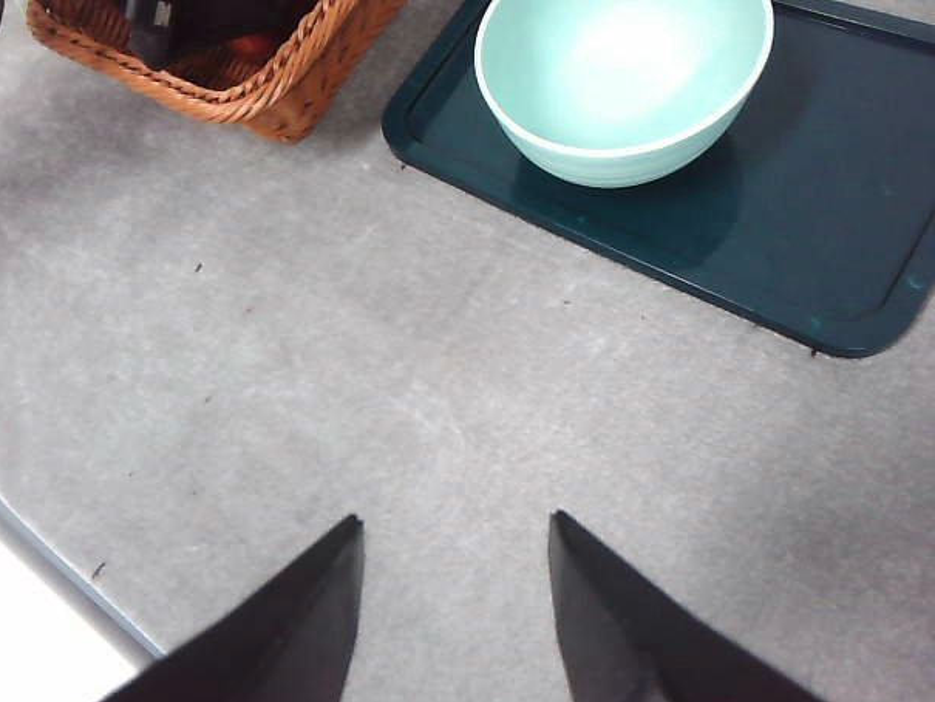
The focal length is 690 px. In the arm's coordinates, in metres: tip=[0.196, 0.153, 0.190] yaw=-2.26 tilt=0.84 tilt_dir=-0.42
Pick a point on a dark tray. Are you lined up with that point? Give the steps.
Dark tray: at (799, 228)
Going straight down, the gripper lands at: (574, 621)
Error right in the picture ≈ 0.107 m
Error up in the picture ≈ 0.157 m
Picture right, in the arm's axes = (cos(yaw), sin(yaw)) = (cos(-2.26), sin(-2.26)) = (-0.636, -0.772)
Picture up, in the arm's axes = (-sin(yaw), cos(yaw)) = (0.772, -0.636)
Move = error right · picture right + error up · picture up = 0.107 · (-0.636, -0.772) + 0.157 · (0.772, -0.636) = (0.053, -0.182) m
Target = tip + move = (0.196, 0.153) + (0.053, -0.182) = (0.249, -0.029) m
Length of the move = √(0.053² + (-0.182)²) = 0.190 m
Lined up (within 0.02 m)? 0.190 ≥ 0.02, so no
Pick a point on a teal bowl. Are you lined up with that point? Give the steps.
Teal bowl: at (611, 92)
Going straight down, the gripper lands at: (574, 621)
Error right in the picture ≈ 0.035 m
Error up in the picture ≈ 0.240 m
Picture right, in the arm's axes = (cos(yaw), sin(yaw)) = (cos(-2.26), sin(-2.26)) = (-0.636, -0.772)
Picture up, in the arm's axes = (-sin(yaw), cos(yaw)) = (0.772, -0.636)
Move = error right · picture right + error up · picture up = 0.035 · (-0.636, -0.772) + 0.240 · (0.772, -0.636) = (0.163, -0.180) m
Target = tip + move = (0.196, 0.153) + (0.163, -0.180) = (0.359, -0.027) m
Length of the move = √(0.163² + (-0.180)²) = 0.243 m
Lined up (within 0.02 m)? 0.243 ≥ 0.02, so no
